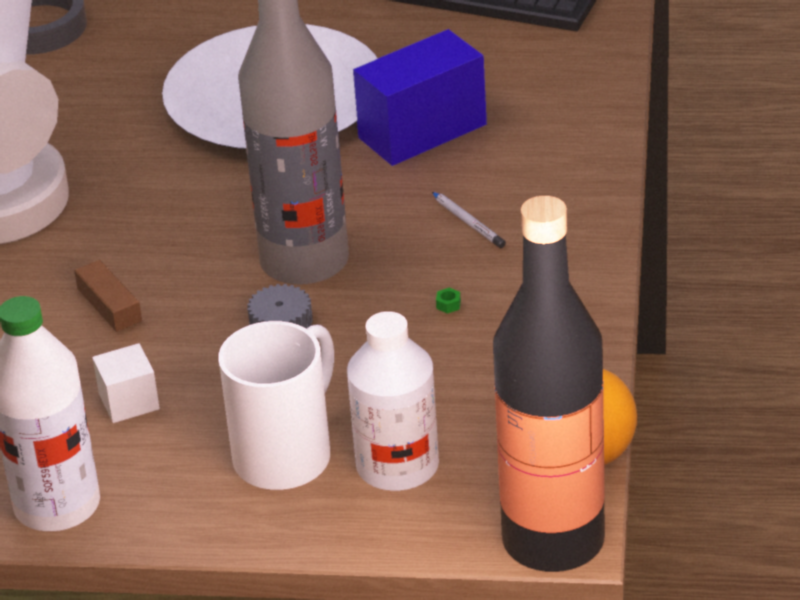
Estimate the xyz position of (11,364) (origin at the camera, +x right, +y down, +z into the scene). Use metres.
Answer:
(-0.279, 0.046, 1.862)

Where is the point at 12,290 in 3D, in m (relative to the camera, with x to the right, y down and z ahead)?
(-0.326, -0.008, 2.178)

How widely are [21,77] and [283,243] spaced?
26.0 cm

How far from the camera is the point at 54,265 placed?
7.223ft

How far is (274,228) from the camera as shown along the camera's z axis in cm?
213.1

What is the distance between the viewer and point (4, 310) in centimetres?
185.4

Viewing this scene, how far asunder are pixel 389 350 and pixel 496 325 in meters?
0.228

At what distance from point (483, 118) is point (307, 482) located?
1.580 feet

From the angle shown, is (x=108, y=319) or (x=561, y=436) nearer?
(x=561, y=436)

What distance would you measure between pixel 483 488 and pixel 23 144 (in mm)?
526

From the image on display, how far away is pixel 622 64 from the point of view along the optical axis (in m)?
2.388

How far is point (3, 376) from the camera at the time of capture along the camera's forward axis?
1867 mm

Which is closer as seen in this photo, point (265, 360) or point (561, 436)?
point (561, 436)

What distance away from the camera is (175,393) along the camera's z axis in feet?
6.765

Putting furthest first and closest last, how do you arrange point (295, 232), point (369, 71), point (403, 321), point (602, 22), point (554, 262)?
point (602, 22)
point (369, 71)
point (295, 232)
point (403, 321)
point (554, 262)

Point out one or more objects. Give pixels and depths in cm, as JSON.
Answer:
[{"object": "block", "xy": [126, 383], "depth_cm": 202.1}, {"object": "nut", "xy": [448, 300], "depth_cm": 213.3}]

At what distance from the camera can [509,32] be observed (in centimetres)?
244.1

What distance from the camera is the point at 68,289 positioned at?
7.134 ft
